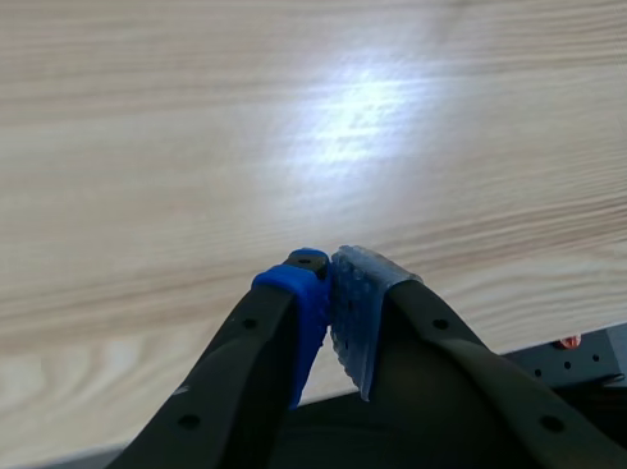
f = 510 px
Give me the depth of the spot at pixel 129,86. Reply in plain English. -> The spot at pixel 129,86 has a depth from the camera of 20.1 cm.
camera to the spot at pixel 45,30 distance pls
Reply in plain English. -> Along the camera's viewing axis, the spot at pixel 45,30 is 20.1 cm out.
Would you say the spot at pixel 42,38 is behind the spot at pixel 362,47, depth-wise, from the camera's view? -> no
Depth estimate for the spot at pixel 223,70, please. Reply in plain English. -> As far as I can tell, the spot at pixel 223,70 is 21.2 cm from the camera.
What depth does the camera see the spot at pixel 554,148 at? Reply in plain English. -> The camera sees the spot at pixel 554,148 at a depth of 23.6 cm.
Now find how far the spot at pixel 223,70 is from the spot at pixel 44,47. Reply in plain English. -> Going straight from the spot at pixel 44,47 to the spot at pixel 223,70 covers 7.2 cm.
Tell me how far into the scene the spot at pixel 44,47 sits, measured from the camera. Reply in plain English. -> From where the picture was taken, the spot at pixel 44,47 is about 19.8 cm away.
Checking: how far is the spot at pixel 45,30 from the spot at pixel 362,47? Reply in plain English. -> The spot at pixel 45,30 and the spot at pixel 362,47 sit about 13.4 cm from each other.
